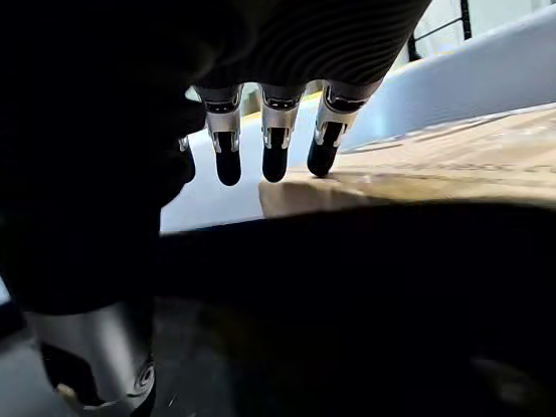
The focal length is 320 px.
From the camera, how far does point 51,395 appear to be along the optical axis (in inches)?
6.76

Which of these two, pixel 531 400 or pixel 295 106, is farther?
pixel 295 106

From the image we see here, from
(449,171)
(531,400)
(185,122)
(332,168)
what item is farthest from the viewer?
(332,168)

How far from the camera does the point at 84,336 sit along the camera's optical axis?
6.2 centimetres

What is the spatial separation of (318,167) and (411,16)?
92 mm

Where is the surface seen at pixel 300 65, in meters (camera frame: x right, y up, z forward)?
(0.005, 0.035, 0.082)

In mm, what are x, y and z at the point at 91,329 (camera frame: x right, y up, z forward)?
(-38, -25, 62)

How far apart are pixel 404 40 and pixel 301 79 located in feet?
0.085

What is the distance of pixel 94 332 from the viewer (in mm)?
62

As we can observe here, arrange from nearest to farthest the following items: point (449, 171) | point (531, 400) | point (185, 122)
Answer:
point (185, 122), point (531, 400), point (449, 171)

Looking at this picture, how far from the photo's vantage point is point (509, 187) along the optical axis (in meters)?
0.080

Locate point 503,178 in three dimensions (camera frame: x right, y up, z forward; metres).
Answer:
(0.060, 0.008, 0.089)

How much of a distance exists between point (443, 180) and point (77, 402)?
0.117m

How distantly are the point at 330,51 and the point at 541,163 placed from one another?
6.9cm

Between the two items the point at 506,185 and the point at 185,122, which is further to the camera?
the point at 506,185

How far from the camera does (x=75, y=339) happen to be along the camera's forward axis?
62 mm

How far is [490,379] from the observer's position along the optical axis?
87 millimetres

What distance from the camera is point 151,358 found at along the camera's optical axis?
77 millimetres

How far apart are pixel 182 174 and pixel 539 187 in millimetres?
79

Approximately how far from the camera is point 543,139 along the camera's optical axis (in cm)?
12.2

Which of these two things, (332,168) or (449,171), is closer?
(449,171)

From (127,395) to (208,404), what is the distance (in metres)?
0.060

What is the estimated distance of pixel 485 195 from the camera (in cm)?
7.9
